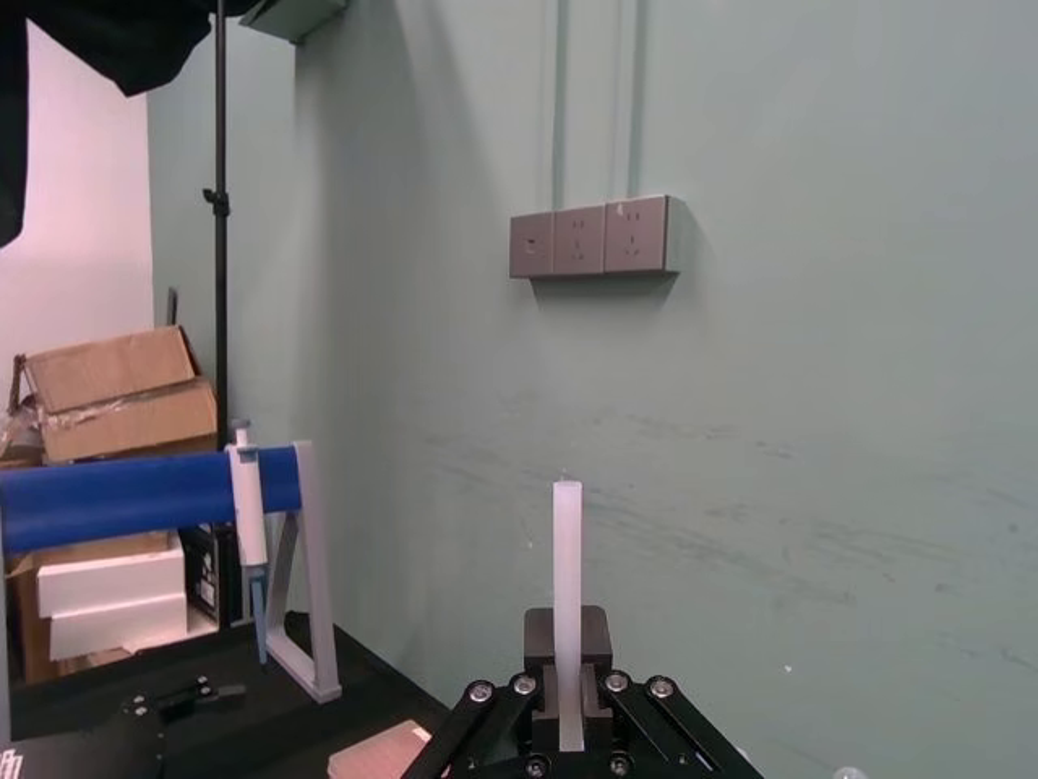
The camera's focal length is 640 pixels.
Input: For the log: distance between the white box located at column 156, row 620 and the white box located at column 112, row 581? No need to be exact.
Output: 14 centimeters
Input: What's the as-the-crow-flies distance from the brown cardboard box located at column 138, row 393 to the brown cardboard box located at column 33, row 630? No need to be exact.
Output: 60 centimeters
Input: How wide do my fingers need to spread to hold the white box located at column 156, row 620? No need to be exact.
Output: 11 centimeters
